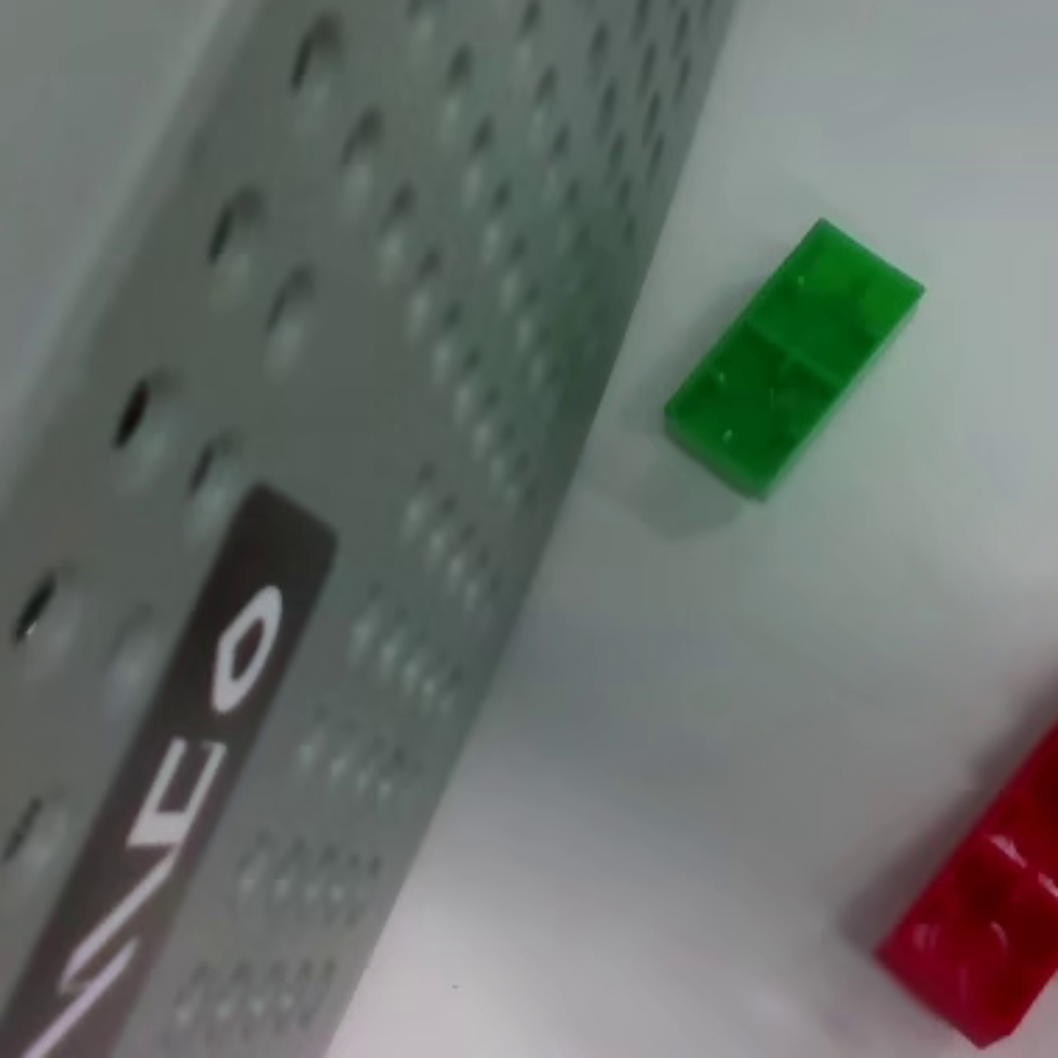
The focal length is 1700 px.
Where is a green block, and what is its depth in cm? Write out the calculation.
Pixel: (749, 408)
Opposite edges: (704, 465), (872, 256)
Span in pixels = √((872 - 704)² + (465 - 256)²) = 268 px
Actual span ≈ 3.3 cm
Distance = focal length · actual span / span in pixels = 1700 · 3.3 / 268 = 20.9 cm
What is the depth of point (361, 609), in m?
0.131
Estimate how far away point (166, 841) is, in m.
0.105
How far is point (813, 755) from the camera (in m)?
0.200
